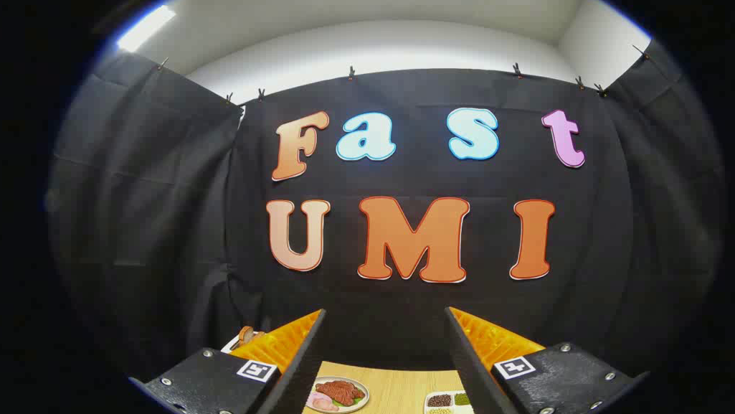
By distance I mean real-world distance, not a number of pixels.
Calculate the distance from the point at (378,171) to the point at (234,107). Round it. About 70 cm.
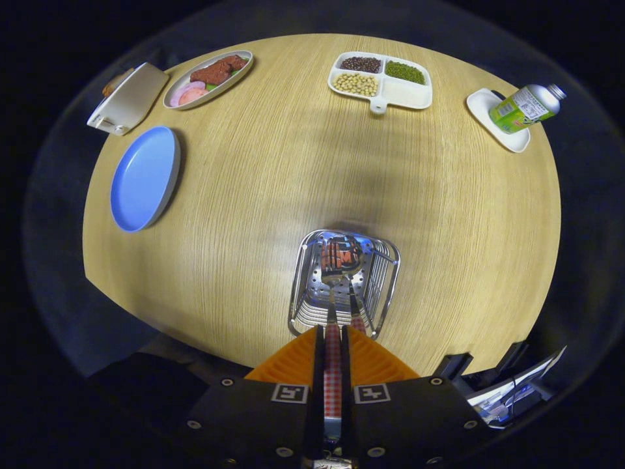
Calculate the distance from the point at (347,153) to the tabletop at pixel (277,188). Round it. About 10 cm.
